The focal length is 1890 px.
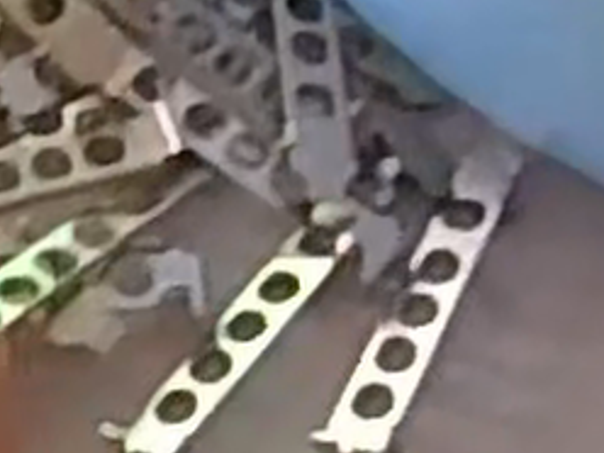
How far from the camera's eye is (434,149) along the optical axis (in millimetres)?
558

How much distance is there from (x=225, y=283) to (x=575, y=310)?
100mm

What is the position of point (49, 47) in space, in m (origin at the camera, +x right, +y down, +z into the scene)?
(-0.072, -0.051, 0.537)

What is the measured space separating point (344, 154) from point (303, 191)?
0.60 inches

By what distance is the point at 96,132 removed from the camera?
53.4cm

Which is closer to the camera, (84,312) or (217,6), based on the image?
(84,312)

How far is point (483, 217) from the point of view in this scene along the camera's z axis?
0.538m

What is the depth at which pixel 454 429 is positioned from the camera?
20.33 inches

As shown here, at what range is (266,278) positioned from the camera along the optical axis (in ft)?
1.720

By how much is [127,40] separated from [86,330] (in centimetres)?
9.1

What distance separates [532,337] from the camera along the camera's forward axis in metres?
0.537

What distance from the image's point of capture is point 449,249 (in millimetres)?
533

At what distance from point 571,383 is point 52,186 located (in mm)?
152

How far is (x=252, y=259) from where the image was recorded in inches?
20.70

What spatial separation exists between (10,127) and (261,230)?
7.7 centimetres

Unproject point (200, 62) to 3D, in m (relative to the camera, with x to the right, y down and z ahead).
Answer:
(-0.029, -0.048, 0.547)

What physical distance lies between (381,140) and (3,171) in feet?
0.357

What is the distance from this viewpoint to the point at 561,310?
0.543m

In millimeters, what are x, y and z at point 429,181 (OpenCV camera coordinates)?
(36, -13, 546)

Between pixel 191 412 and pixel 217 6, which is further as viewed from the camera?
pixel 217 6
